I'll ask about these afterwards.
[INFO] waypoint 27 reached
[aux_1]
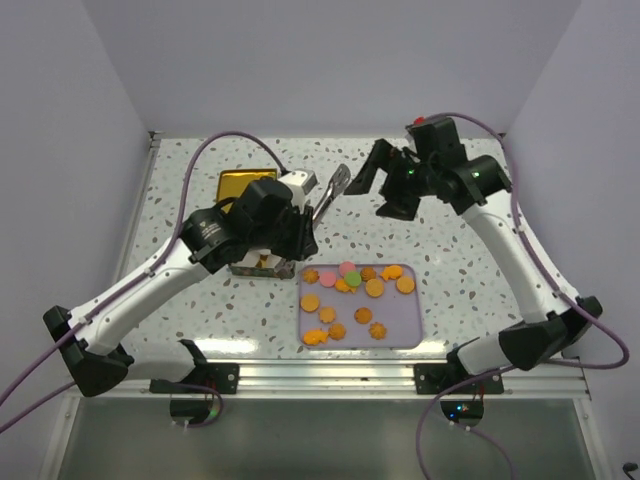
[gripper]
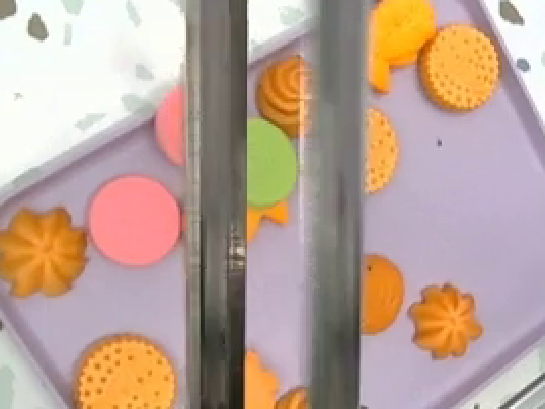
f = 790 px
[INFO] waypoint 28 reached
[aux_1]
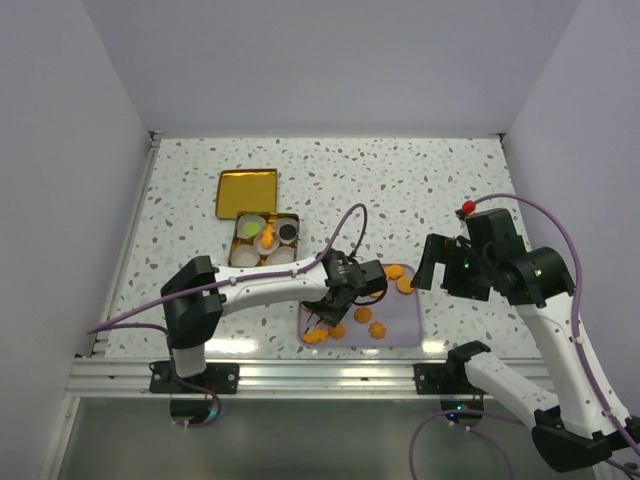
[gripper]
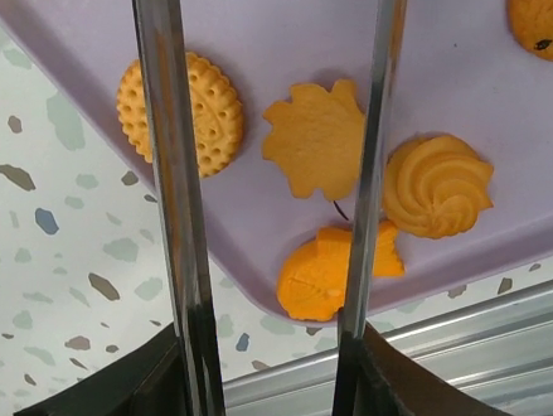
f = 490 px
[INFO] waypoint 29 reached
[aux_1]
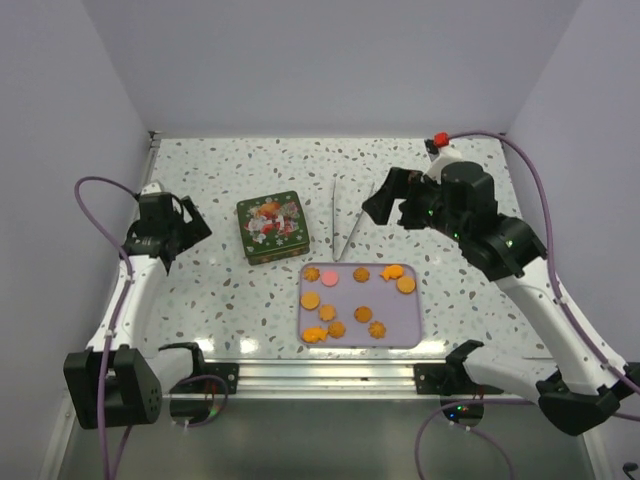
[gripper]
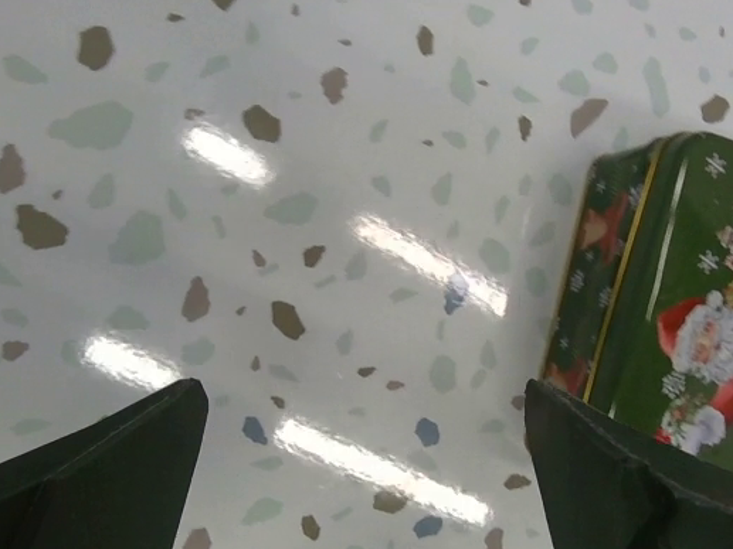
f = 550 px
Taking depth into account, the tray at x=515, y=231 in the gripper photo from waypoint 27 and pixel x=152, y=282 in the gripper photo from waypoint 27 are 8.4 inches apart.
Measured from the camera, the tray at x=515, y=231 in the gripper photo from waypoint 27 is 18.0 inches away.
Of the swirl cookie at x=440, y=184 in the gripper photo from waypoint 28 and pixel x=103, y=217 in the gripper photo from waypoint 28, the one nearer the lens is the swirl cookie at x=440, y=184 in the gripper photo from waypoint 28.
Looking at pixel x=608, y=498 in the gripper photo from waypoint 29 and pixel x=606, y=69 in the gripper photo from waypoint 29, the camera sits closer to pixel x=608, y=498 in the gripper photo from waypoint 29.
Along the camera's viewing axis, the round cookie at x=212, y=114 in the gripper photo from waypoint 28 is 7.0 inches out.
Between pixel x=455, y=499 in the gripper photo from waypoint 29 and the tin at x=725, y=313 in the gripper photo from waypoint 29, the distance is 6.2 inches.
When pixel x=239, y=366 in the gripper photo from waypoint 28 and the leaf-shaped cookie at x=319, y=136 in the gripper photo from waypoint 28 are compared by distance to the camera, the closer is the leaf-shaped cookie at x=319, y=136 in the gripper photo from waypoint 28.
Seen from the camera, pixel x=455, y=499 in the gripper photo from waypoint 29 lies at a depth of 11.2 inches.
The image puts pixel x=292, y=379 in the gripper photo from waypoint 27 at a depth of 16.1 inches.
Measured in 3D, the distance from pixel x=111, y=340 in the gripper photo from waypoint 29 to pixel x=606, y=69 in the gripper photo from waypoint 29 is 11.0 inches.
